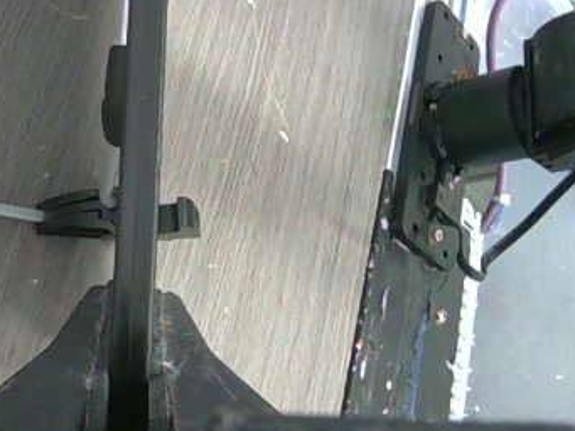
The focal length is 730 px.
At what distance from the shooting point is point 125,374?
9.8 cm

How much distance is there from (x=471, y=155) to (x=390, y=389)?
16.9 centimetres

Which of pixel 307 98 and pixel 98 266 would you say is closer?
pixel 98 266

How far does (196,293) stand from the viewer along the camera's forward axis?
0.354 m

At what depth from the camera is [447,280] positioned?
0.541 m

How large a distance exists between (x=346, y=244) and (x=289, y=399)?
10.7 cm

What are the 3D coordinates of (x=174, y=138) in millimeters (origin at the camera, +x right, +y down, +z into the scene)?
(-56, -38, 355)

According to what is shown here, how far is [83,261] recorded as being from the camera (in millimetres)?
303

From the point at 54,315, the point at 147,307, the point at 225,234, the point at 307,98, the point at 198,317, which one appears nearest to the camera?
the point at 147,307

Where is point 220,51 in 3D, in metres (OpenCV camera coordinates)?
(-0.037, -0.088, 0.391)

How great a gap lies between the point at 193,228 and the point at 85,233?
46 mm

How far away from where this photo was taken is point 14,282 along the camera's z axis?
27.5cm

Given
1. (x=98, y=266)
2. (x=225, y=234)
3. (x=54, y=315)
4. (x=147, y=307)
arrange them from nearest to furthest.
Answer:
1. (x=147, y=307)
2. (x=54, y=315)
3. (x=98, y=266)
4. (x=225, y=234)

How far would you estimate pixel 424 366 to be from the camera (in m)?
0.501

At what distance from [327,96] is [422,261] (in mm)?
135

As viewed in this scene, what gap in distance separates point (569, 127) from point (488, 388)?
8.01 inches

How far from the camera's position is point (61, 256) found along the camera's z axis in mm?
294

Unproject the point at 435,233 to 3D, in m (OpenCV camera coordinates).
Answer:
(0.097, 0.012, 0.522)

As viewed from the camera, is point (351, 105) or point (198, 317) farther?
point (351, 105)

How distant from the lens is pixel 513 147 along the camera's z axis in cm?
51.0

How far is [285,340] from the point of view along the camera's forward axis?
0.401 m

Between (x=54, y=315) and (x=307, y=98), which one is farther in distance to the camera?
(x=307, y=98)

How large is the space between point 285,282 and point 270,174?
0.060m
